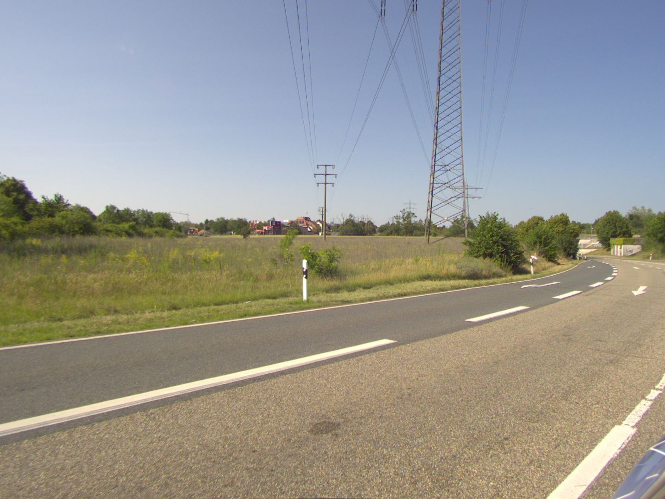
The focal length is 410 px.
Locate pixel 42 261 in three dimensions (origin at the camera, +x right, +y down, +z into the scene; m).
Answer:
(-13.45, 0.55, 19.12)

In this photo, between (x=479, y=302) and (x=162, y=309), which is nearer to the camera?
(x=162, y=309)

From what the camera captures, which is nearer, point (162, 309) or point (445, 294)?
point (162, 309)

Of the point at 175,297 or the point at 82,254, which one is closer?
the point at 175,297

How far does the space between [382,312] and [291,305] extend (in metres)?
2.30

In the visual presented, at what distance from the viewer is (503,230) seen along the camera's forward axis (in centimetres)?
2866

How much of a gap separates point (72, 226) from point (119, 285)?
47.5m

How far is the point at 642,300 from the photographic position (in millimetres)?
12197

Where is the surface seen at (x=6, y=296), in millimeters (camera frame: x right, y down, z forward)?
(-7936, 1092, 10036)

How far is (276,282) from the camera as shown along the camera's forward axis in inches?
588

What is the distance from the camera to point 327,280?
624 inches

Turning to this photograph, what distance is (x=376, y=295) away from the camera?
490 inches

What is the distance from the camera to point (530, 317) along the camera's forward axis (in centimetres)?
894

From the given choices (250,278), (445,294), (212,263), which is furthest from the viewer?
(212,263)

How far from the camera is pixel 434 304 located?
10.9 m

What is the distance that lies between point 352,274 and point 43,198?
54.8 meters

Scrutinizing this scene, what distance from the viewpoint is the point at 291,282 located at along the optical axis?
15.0m

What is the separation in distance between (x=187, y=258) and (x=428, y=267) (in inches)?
514

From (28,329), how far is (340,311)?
603 cm

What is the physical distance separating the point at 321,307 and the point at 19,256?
2039 cm

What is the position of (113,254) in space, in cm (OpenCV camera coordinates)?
(-1235, 26, 2327)

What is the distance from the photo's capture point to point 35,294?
10.2 meters

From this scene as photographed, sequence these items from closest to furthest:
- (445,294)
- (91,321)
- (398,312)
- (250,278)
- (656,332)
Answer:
(656,332), (91,321), (398,312), (445,294), (250,278)
